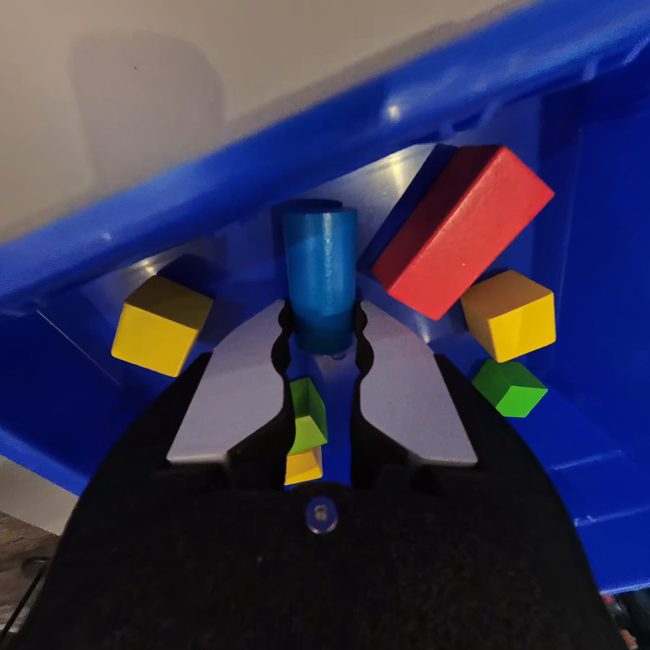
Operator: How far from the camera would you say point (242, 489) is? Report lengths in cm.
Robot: 6
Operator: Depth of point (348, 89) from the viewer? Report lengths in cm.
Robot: 10
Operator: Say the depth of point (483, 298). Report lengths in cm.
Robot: 14
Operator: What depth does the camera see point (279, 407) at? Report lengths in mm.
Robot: 74
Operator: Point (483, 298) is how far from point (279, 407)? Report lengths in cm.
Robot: 12
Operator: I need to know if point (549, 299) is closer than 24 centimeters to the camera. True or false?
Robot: true
